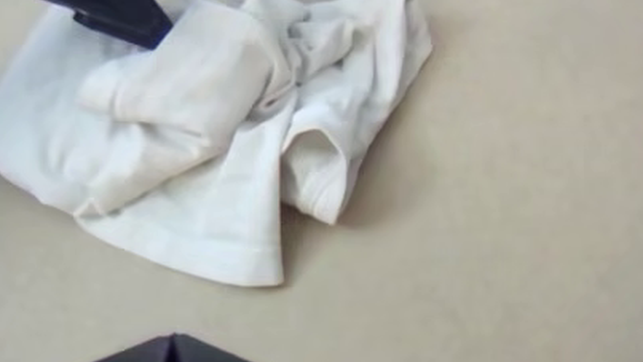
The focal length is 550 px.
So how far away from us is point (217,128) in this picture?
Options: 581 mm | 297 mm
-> 297 mm
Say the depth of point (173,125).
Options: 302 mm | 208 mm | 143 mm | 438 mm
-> 302 mm
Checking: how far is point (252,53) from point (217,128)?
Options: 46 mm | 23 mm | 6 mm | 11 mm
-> 46 mm
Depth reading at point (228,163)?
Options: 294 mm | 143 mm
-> 294 mm
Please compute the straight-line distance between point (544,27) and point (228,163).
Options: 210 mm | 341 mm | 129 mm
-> 210 mm
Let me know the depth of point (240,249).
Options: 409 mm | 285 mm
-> 285 mm
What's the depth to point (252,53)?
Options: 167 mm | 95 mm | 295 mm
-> 295 mm
